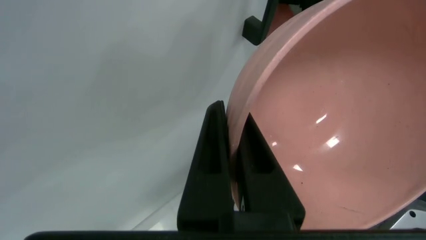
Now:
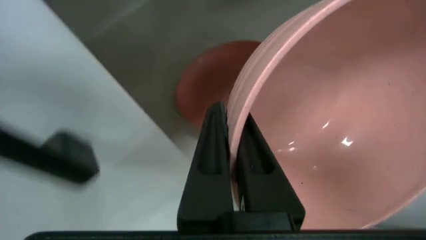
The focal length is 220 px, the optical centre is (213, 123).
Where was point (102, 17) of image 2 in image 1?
out of view
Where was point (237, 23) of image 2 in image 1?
out of view
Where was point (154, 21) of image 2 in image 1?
out of view
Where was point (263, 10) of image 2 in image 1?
out of view
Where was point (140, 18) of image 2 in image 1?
out of view
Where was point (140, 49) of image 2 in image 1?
out of view
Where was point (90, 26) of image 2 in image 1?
out of view
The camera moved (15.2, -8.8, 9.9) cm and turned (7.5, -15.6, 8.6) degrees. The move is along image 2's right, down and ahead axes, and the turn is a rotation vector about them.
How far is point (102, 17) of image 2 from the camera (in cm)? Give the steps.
Match in image 1: out of view, so can't triangulate
Estimated depth ≈ 53.6 cm
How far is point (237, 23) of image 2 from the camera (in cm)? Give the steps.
Match in image 1: out of view, so can't triangulate
Estimated depth ≈ 42.4 cm
